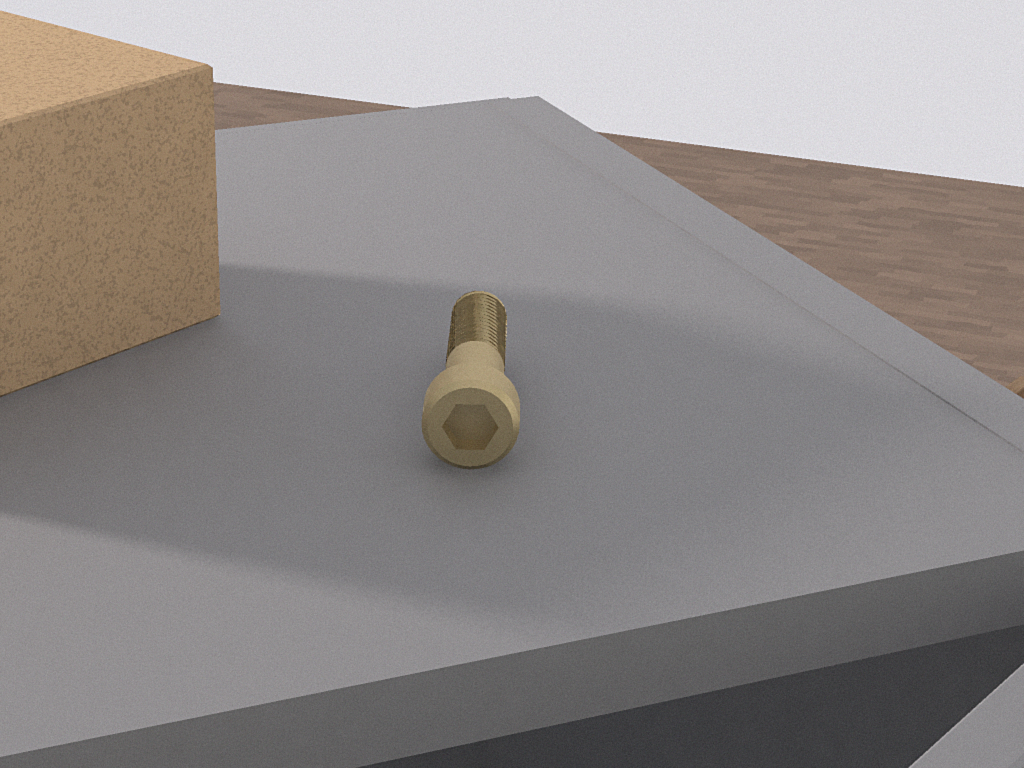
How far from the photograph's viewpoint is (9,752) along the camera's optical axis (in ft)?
1.31

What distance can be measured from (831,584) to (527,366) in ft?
0.37

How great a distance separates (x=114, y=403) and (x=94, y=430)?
0.55 inches

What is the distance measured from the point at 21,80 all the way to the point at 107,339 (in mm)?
56

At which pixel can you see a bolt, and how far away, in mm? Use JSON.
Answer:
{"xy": [473, 389], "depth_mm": 492}

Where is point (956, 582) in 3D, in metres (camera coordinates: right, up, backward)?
(0.079, -0.035, -0.466)

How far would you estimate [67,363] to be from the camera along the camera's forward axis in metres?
0.54

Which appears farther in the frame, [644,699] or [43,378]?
[43,378]

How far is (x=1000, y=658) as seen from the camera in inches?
20.80

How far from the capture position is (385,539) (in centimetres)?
47.1

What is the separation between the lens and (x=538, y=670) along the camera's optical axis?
43.5 centimetres

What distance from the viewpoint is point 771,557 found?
1.529 feet

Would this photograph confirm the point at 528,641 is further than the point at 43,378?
No

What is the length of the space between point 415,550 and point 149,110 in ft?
0.41

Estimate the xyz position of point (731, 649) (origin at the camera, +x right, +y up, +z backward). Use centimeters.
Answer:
(3.8, -4.6, -45.0)

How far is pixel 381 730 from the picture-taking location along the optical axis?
16.78 inches

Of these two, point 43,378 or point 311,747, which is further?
point 43,378

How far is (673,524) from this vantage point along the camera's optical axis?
1.569 ft
